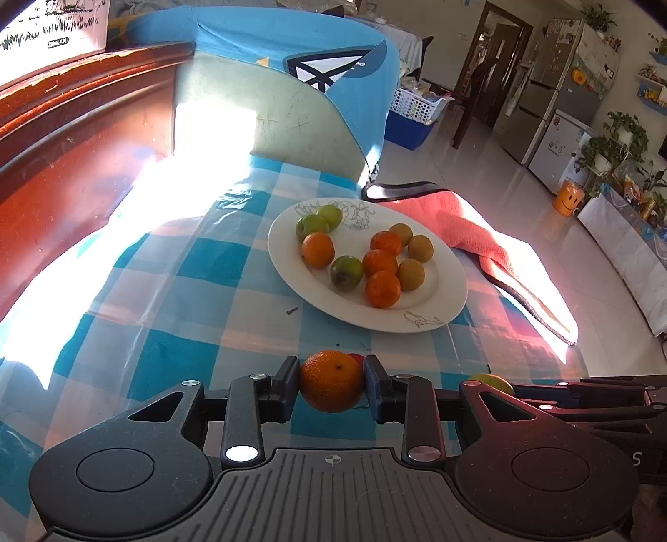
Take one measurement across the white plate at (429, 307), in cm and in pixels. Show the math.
Actual size ≈ 20.2 cm
Edges: (269, 231), (466, 299)
Size in the image = sqrt((466 - 269)^2 + (299 - 231)^2) = 208 px
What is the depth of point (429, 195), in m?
0.414
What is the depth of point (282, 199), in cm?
37.0
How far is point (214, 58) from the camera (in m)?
0.324
